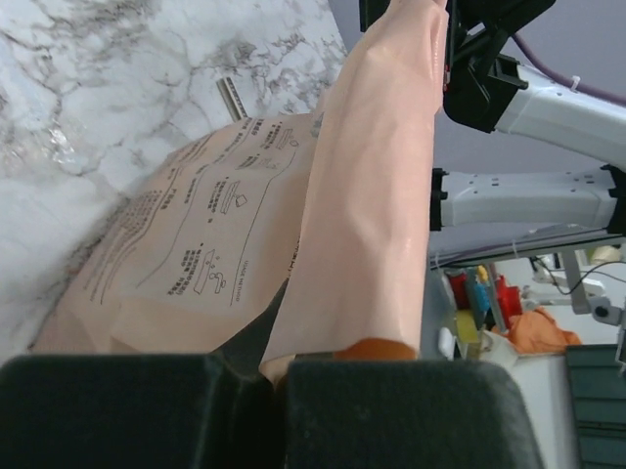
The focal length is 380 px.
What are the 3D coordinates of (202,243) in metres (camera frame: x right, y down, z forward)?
(-0.060, 0.002, 0.203)

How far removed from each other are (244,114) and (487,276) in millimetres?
1095

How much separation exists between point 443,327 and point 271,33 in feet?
2.253

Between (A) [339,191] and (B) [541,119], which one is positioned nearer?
(A) [339,191]

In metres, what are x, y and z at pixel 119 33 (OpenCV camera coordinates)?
(-0.167, -0.176, 0.324)

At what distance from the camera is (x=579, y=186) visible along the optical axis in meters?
0.454

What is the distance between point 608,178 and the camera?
44.8cm

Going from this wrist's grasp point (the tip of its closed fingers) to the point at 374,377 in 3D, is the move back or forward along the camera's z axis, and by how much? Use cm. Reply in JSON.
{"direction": "back", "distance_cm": 11.6}

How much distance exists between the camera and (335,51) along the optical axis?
68.4 cm

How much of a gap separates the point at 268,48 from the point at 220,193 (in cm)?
36.8

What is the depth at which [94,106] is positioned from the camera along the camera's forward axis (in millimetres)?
294

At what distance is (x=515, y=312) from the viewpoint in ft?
4.685

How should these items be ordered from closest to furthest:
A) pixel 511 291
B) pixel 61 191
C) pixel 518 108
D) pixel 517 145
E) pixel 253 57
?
pixel 61 191 < pixel 518 108 < pixel 253 57 < pixel 517 145 < pixel 511 291

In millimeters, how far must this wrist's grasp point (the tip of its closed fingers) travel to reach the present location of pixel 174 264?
87

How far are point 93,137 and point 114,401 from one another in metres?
0.312

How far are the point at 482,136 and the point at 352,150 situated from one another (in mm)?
763

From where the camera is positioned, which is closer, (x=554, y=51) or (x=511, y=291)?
(x=554, y=51)

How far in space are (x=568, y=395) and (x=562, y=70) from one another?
89.88 inches

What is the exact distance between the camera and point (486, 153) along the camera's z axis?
30.14 inches

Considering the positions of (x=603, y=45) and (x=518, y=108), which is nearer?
(x=518, y=108)

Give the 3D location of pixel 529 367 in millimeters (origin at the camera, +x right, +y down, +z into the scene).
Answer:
(1368, 823, 2425)

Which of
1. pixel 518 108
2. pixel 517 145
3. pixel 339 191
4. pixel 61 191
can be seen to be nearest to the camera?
pixel 339 191

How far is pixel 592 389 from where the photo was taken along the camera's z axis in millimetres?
2165

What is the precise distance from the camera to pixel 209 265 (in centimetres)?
19.2

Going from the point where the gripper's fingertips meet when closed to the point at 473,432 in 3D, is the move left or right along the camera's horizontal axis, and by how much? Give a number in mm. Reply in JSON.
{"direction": "right", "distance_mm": 19}

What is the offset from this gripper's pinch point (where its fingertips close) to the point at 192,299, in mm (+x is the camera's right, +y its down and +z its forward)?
(-53, 10, 34)

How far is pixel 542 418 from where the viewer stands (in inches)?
89.09
